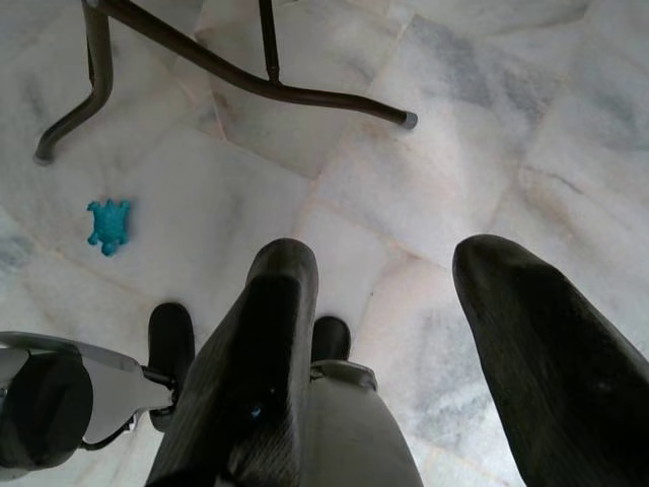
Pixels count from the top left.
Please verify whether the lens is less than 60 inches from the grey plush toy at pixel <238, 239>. Grey plush toy not visible
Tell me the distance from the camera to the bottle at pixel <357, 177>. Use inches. No bottle in this image
